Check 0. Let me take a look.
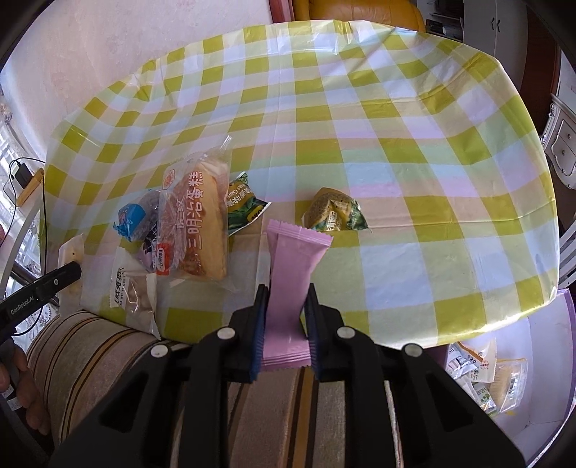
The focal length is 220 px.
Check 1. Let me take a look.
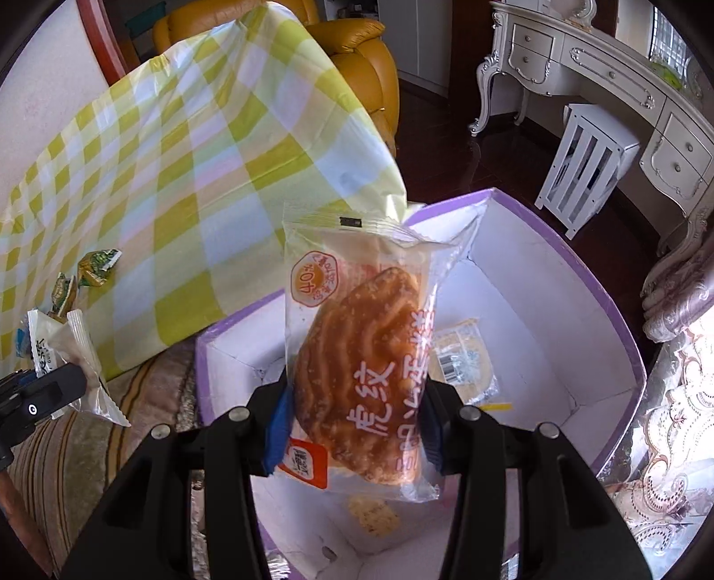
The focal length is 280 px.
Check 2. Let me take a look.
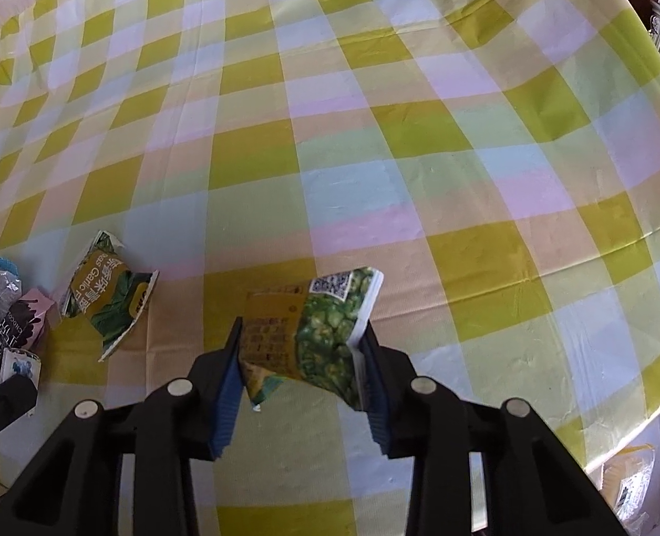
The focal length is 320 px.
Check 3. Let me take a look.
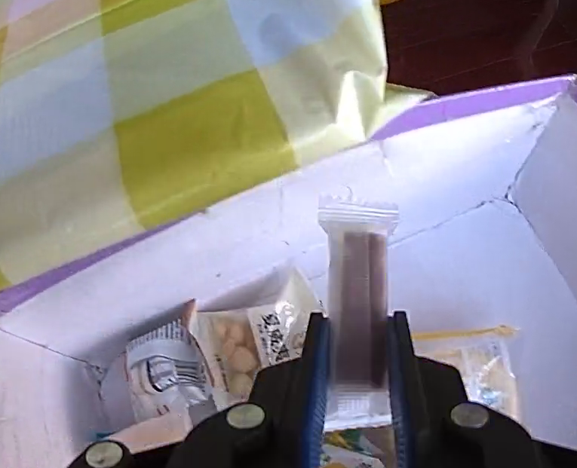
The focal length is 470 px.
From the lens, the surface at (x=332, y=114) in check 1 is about 20.0 cm away.
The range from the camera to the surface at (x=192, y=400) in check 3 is 20.4 cm.
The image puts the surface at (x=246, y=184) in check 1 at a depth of 22.2 cm.
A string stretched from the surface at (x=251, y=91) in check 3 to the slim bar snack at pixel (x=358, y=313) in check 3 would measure 8.5 cm.
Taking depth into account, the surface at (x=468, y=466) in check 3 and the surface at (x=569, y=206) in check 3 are 20.7 cm apart.
